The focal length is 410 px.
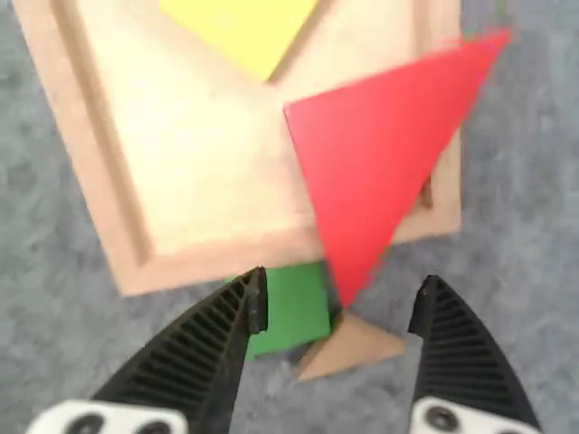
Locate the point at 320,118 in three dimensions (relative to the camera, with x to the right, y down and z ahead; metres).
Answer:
(0.007, -0.029, 0.119)

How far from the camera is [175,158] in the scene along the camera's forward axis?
0.132m

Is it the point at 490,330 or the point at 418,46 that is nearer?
the point at 418,46

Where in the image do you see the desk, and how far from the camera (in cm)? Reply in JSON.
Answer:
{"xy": [54, 344], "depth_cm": 15.3}

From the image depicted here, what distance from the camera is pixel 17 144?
0.414 feet

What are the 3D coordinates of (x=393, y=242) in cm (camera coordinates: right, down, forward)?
(3.4, 0.9, 14.7)

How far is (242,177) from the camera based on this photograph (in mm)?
136

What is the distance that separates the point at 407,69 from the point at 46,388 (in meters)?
0.174

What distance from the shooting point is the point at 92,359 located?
0.515 ft

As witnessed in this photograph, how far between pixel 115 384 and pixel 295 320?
8.1 centimetres

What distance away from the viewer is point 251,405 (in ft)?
0.574

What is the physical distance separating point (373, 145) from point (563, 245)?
0.102 m

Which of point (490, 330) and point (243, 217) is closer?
point (243, 217)

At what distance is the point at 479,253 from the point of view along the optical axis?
162mm

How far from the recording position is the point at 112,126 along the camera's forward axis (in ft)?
0.413

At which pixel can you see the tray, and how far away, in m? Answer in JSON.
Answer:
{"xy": [207, 258], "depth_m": 0.139}

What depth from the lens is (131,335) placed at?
0.510 feet

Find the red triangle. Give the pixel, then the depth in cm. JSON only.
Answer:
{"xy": [381, 154], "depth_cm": 12.4}

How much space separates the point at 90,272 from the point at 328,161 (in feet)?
0.303

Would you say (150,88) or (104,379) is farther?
(104,379)
